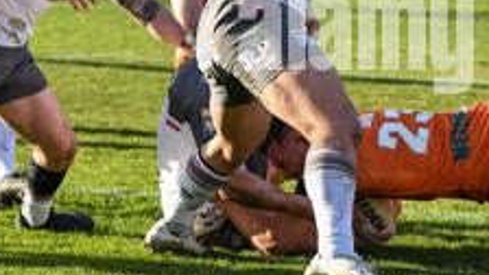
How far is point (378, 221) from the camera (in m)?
6.965
